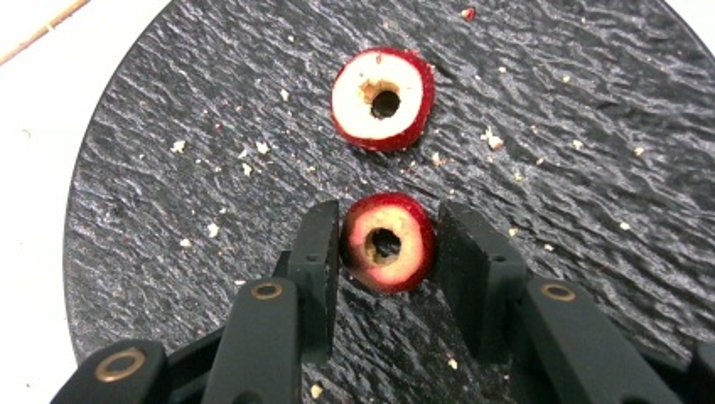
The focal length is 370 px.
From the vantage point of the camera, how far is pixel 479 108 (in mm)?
111

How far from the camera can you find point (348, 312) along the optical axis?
120 mm

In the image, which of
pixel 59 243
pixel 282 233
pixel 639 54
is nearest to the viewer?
pixel 639 54

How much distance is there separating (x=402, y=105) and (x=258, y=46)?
61mm

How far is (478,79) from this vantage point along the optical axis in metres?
0.111

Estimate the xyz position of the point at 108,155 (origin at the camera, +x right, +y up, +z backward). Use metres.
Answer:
(-0.091, 0.017, -0.133)

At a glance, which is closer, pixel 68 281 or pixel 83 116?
pixel 68 281

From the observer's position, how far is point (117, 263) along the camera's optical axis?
0.434 ft

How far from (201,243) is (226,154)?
0.034 m

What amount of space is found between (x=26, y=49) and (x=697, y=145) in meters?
0.263

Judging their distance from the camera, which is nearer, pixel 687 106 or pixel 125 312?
pixel 687 106

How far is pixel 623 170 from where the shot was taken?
9.8 cm

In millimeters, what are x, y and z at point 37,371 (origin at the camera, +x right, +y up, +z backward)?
(-139, -74, -159)

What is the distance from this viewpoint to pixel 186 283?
0.434 feet

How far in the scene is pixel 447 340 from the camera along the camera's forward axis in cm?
11.2

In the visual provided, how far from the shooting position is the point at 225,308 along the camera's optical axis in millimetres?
130

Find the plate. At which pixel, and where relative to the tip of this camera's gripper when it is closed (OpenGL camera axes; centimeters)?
[591, 143], offset (5.6, 2.3, 1.2)

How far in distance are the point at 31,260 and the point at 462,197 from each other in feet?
0.621
